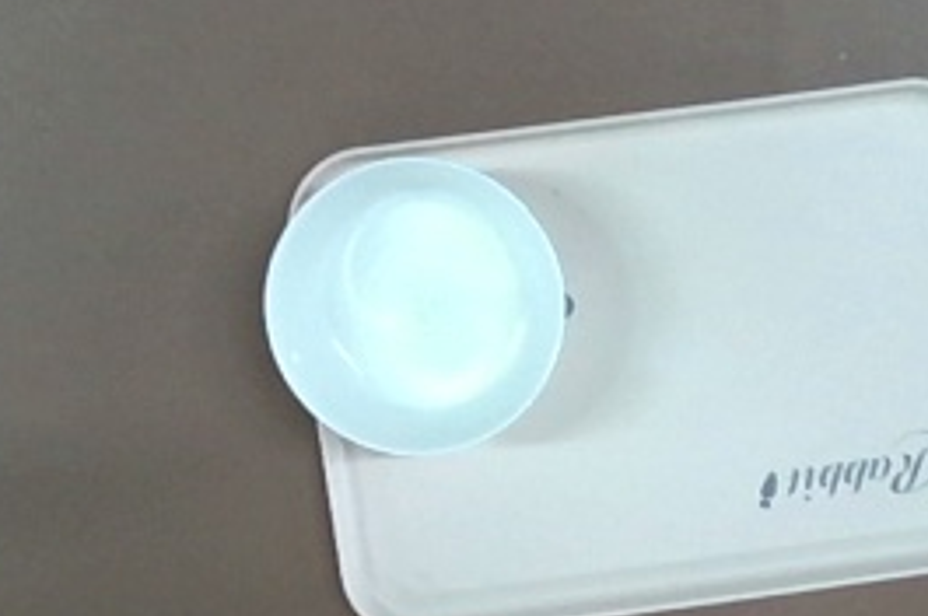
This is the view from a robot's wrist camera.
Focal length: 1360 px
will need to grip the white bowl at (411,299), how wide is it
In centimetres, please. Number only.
12.0
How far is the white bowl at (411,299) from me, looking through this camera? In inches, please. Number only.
22.7
